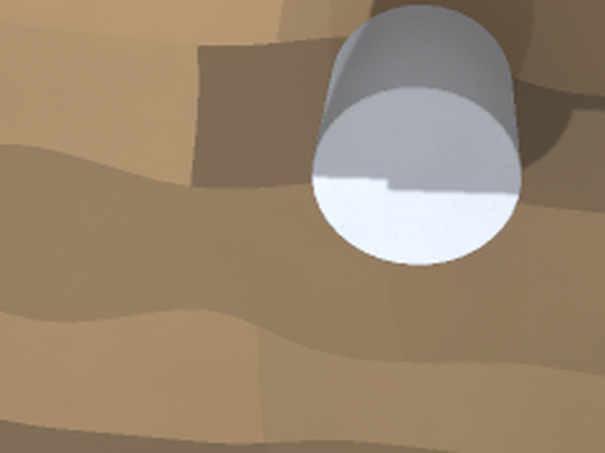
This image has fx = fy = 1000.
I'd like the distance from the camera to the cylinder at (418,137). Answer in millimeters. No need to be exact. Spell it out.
Two hundred seven millimetres
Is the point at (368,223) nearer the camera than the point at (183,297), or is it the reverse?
The point at (368,223)
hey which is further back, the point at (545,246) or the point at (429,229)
The point at (545,246)
